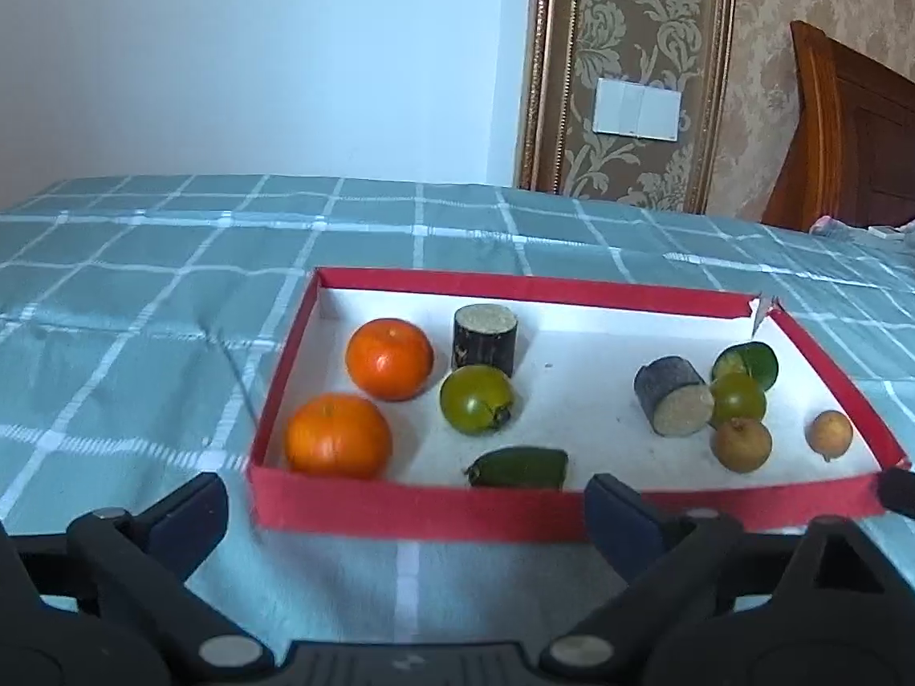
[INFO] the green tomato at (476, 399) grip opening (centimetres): 3
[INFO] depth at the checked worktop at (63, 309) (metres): 0.36
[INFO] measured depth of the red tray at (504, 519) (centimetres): 21
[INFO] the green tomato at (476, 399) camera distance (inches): 10
